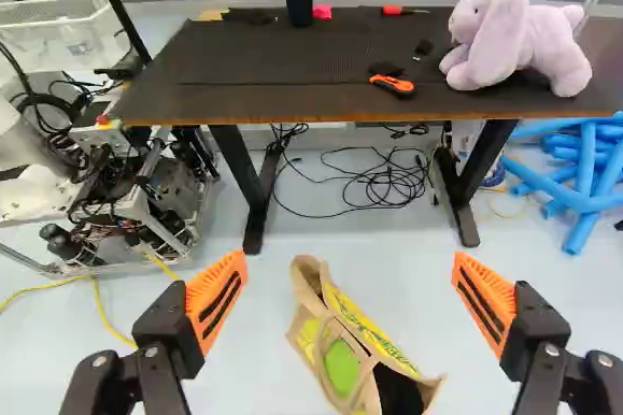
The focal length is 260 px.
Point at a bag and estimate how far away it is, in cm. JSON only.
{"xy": [363, 371], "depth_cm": 55.0}
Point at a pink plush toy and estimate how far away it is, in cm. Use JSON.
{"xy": [506, 34], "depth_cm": 47.8}
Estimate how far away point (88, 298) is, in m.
0.911
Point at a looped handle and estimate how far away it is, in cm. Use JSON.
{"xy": [345, 403], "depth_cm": 64.5}
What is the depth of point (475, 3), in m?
0.493
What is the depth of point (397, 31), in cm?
74.9
